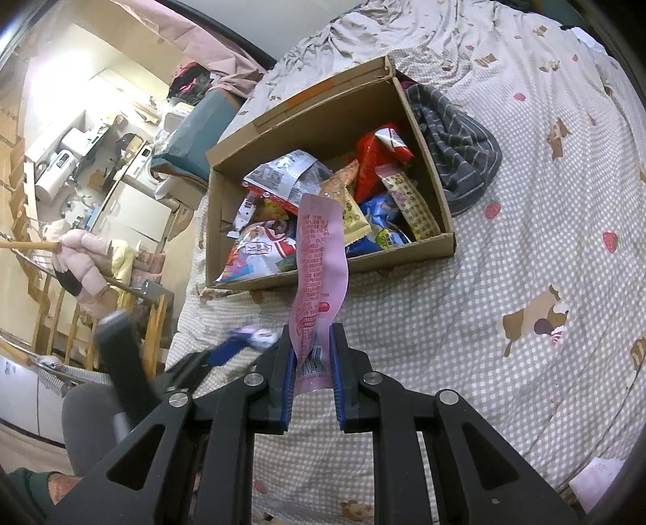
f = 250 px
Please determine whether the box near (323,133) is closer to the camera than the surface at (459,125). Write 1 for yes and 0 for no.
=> 0
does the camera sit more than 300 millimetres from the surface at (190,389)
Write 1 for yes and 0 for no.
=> 0
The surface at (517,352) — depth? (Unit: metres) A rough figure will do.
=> 0.14 metres.
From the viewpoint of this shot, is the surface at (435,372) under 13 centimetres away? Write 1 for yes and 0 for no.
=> 0
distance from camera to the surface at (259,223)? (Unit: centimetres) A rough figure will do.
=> 30 centimetres.
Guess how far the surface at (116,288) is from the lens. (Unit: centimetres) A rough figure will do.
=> 129 centimetres.
